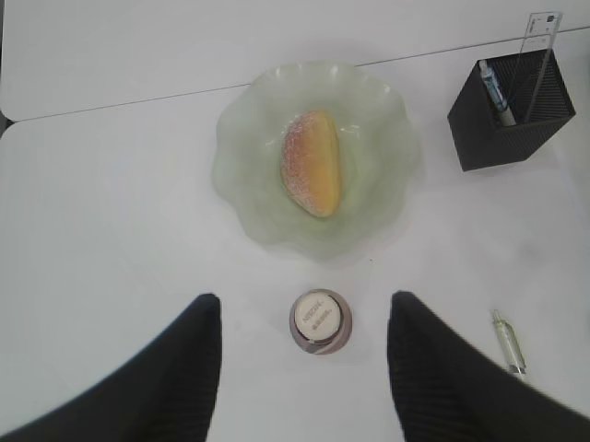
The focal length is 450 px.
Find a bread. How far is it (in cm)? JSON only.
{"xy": [310, 158], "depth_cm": 46.0}
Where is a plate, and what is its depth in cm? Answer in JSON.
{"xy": [380, 145], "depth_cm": 50.8}
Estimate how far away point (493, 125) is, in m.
0.41
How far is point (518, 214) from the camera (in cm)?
49.3
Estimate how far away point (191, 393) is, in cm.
9.2
